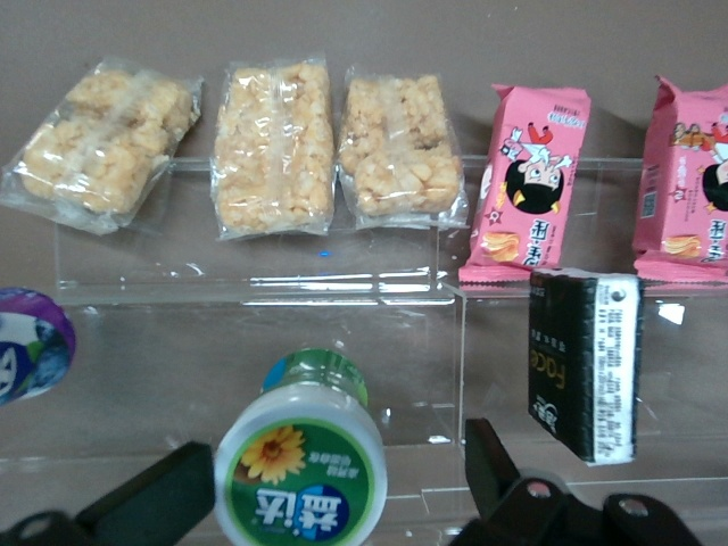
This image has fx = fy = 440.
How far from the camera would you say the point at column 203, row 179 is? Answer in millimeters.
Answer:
292 mm
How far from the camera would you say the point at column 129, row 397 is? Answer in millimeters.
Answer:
292 mm
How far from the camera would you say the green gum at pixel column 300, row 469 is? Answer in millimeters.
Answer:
134 mm
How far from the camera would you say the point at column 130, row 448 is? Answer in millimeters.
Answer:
294 mm
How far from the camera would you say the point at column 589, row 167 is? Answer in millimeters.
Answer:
314 mm
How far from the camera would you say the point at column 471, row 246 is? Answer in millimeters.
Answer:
256 mm
